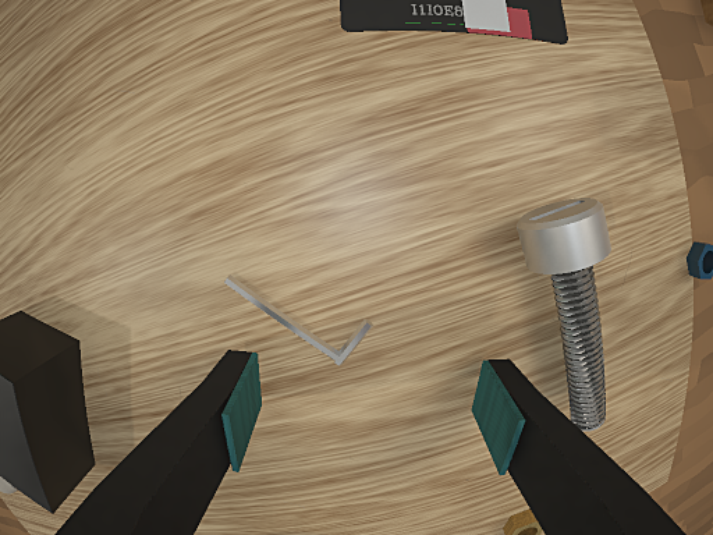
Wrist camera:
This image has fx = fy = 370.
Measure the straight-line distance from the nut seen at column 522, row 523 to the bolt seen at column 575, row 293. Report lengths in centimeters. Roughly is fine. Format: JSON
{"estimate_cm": 13}
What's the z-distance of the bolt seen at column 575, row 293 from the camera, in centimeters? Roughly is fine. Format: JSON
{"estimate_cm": 11}
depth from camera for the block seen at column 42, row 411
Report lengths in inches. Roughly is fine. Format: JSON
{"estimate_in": 4}
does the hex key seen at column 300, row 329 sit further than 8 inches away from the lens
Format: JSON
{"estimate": false}
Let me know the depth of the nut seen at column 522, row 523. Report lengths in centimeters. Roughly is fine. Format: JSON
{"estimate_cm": 15}
